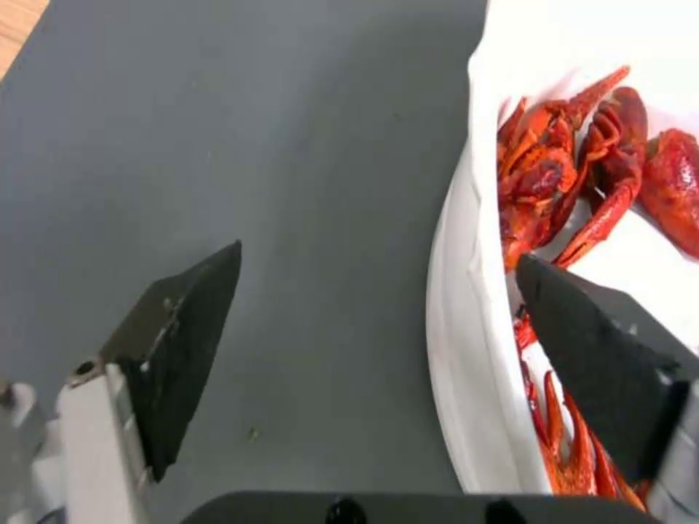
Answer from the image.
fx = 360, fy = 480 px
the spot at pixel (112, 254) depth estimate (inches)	6.0
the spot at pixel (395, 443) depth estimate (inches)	6.2
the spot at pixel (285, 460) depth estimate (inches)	5.8
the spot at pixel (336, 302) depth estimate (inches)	6.6
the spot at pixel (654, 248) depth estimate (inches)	7.0
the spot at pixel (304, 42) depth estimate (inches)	7.9
